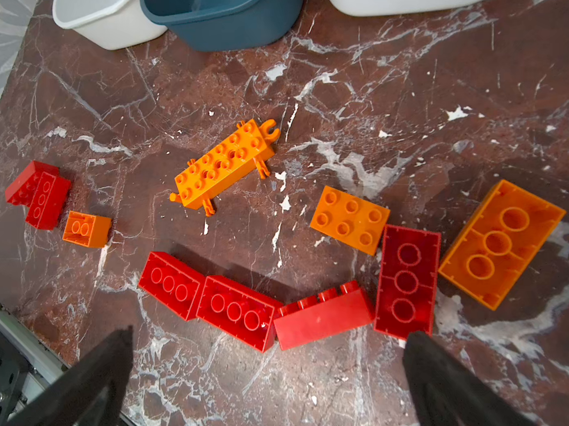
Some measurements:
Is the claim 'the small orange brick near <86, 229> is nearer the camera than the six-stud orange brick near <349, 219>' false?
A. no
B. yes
B.
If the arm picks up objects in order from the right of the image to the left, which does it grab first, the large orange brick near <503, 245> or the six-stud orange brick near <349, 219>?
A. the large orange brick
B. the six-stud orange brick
A.
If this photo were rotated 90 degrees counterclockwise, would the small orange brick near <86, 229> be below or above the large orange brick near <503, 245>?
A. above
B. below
B.
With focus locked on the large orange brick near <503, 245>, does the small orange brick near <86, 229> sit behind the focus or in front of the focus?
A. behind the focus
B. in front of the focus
A.
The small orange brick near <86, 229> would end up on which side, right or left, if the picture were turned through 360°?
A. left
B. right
A.
